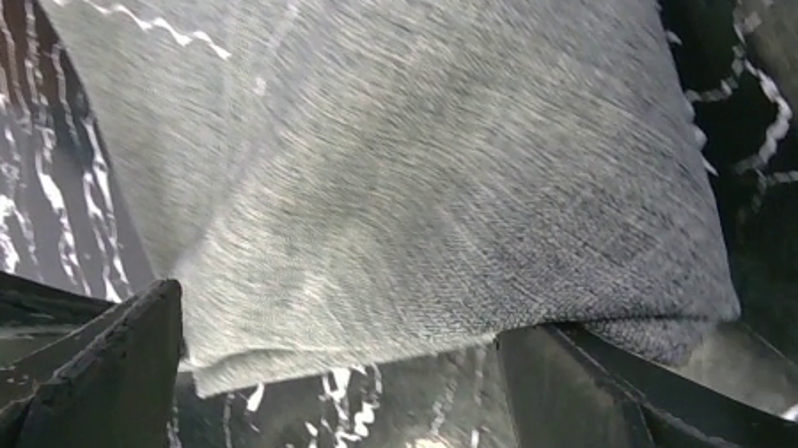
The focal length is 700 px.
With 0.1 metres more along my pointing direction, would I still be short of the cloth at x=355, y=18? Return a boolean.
False
